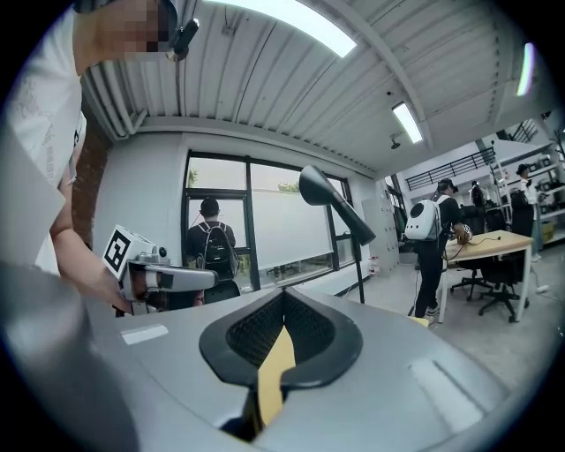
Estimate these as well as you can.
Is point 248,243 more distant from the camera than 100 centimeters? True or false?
True.
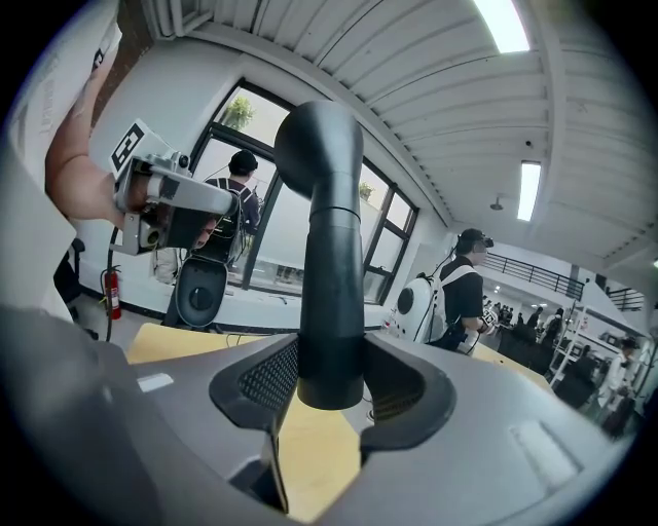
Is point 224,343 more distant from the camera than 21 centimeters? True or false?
True.
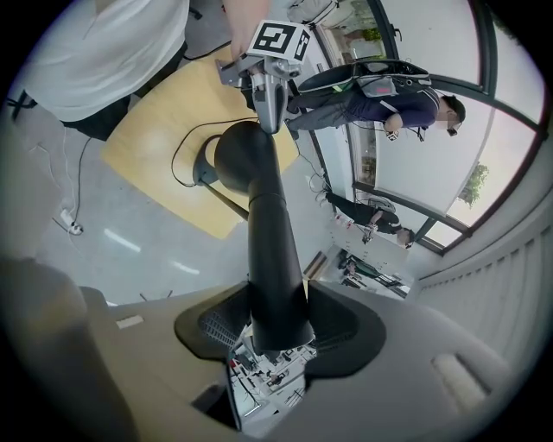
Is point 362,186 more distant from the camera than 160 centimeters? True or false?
True.
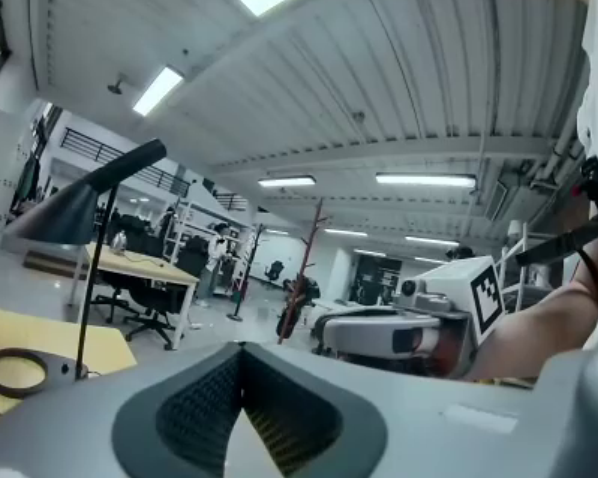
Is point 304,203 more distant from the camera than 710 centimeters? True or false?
False.
